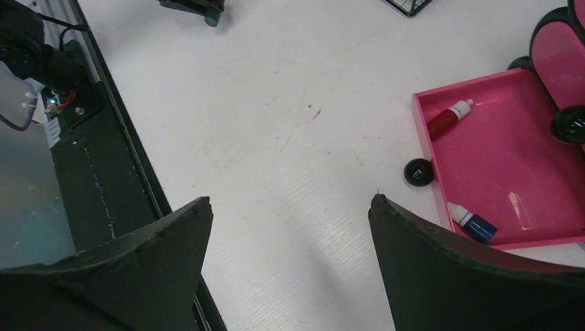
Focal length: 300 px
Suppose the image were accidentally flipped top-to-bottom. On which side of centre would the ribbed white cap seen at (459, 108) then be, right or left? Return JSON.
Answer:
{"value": "right"}
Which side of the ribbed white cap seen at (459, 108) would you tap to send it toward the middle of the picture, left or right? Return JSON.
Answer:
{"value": "right"}
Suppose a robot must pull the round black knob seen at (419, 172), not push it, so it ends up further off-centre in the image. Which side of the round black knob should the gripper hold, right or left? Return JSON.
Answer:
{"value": "right"}
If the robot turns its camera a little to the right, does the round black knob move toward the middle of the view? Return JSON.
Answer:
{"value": "yes"}
